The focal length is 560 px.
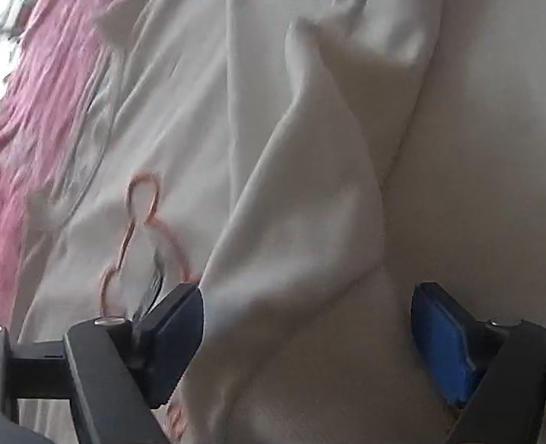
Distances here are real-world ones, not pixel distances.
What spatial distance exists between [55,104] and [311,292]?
45.5 centimetres

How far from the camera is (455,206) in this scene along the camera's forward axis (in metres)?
0.150

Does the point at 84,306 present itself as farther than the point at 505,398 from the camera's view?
Yes

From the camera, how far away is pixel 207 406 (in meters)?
0.145

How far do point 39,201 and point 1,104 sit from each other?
0.987 feet

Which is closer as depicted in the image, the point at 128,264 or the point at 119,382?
the point at 119,382

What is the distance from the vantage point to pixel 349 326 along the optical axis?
0.435 feet

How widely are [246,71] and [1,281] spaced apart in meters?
0.459

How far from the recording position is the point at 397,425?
0.416 feet

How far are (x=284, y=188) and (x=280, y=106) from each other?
0.309 ft

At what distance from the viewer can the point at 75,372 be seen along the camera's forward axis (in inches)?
3.10

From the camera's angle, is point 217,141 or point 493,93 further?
point 217,141

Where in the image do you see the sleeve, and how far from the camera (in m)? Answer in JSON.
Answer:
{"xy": [334, 96], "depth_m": 0.143}

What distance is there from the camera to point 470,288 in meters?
0.142

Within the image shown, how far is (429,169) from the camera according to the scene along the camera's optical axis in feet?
0.514

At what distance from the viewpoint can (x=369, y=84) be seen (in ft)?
0.510

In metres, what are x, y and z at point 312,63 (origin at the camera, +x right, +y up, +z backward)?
(0.011, 0.043, -0.149)

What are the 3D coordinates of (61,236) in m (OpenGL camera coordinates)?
(-0.173, -0.015, -0.444)
